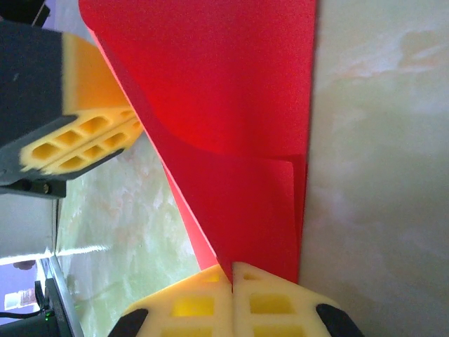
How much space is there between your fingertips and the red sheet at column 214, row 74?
6.9 cm from the fingertips.
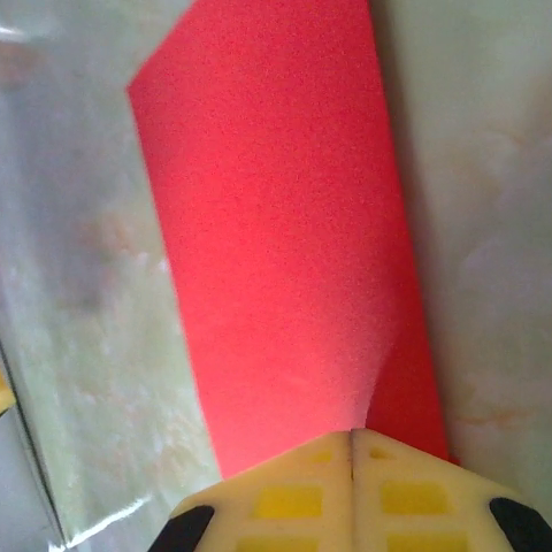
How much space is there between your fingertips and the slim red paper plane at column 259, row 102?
7.7 cm from the fingertips.
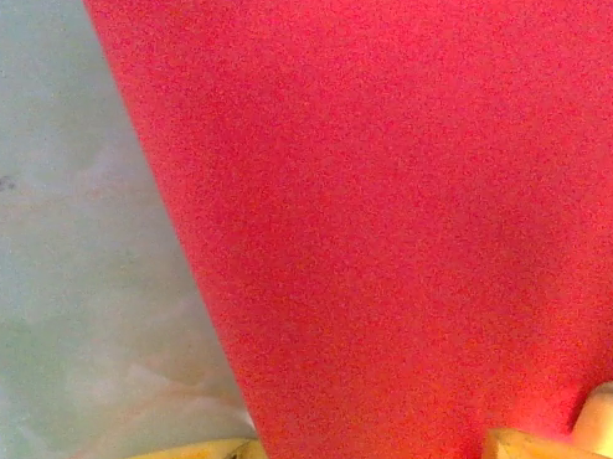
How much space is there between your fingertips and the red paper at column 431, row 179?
4.9 cm from the fingertips.
